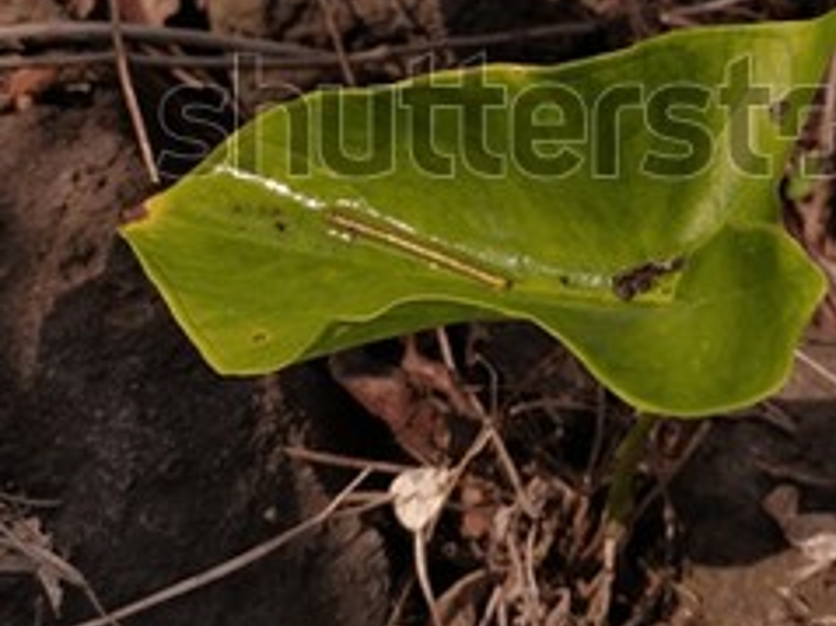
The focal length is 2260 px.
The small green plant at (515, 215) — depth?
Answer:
The depth is 635 mm.
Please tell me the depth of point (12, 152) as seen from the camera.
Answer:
Estimated at 670 mm.
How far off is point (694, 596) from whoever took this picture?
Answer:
691 mm or so.
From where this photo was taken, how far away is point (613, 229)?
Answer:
643 mm, roughly.
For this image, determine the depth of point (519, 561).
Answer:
Roughly 684 mm.
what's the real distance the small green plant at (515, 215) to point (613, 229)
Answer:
Just about 29 mm.
